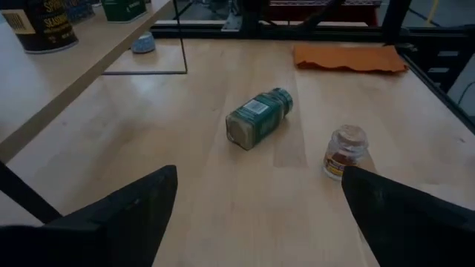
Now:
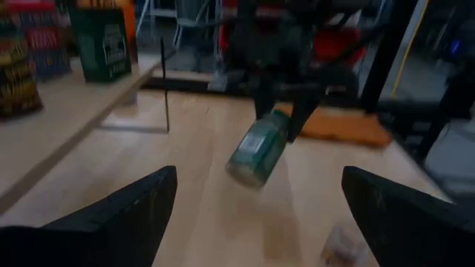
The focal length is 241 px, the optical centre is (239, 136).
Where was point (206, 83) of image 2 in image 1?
[220, 26]
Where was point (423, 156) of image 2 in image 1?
[448, 86]
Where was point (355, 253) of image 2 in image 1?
[348, 152]
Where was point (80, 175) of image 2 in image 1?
[114, 111]
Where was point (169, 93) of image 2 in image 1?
[185, 39]
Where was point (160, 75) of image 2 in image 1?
[175, 22]
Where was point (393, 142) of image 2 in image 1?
[410, 71]
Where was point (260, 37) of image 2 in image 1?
moved
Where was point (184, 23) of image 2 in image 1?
out of view
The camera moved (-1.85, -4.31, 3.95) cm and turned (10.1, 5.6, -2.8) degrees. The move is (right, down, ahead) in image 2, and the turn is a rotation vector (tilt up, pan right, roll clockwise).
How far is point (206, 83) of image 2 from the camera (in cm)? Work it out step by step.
Same point in image 1: (220, 26)
Lens distortion: small
Without the rotation = (220, 26) rotated by (-10.1, -5.6, 2.8) degrees = (202, 72)
Parallax in y = 72 - 83 = -11 px
Pixels from centre = 72 - 136 = -64 px
Depth = (focal length × move down - pixels from centre × move ahead) / parallax = (241 × (-4.31) - (-64) × 3.95) / (-11) = (-1038.71 - (-252.8)) / (-11) = -785.91 / (-11) = 71.4 cm
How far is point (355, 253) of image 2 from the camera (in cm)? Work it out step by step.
Same point in image 1: (348, 152)
Lens distortion: small
Without the rotation = (348, 152) rotated by (-10.1, -5.6, 2.8) degrees = (321, 199)
Parallax in y = 199 - 253 = -54 px
Pixels from centre = 199 - 136 = 63 px
Depth = (focal length × move down - pixels from centre × move ahead) / parallax = (241 × (-4.31) - 63 × 3.95) / (-54) = (-1038.71 - 248.85) / (-54) = -1287.56 / (-54) = 23.8 cm
